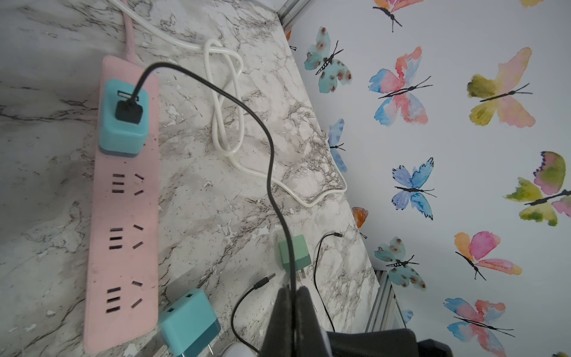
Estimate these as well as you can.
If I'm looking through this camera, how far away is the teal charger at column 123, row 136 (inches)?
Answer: I'd say 5.7in.
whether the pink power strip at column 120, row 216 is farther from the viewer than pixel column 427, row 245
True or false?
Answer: False
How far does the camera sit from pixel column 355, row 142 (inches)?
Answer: Pixel column 355, row 142 sits about 21.8in away.
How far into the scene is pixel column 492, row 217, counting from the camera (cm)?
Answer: It's about 42.6cm away.
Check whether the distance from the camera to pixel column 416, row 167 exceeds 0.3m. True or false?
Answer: True
